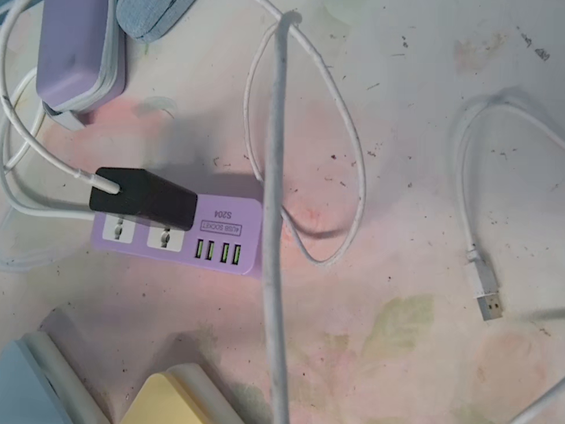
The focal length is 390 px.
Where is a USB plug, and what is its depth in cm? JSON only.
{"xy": [479, 272], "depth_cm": 22.6}
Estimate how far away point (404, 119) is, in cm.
26.0
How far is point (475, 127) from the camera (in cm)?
24.1
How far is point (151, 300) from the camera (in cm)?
32.9
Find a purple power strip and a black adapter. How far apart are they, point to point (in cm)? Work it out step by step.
Purple power strip: at (220, 245), depth ≈ 27.1 cm
Black adapter: at (155, 200), depth ≈ 24.9 cm
Difference across the image ≈ 4.8 cm
Depth difference = 27.1 - 24.9 = 2.2 cm
Straight-line distance = sqrt(difference across the image^2 + depth difference^2) = sqrt(4.8^2 + 2.2^2) = 5.3 cm
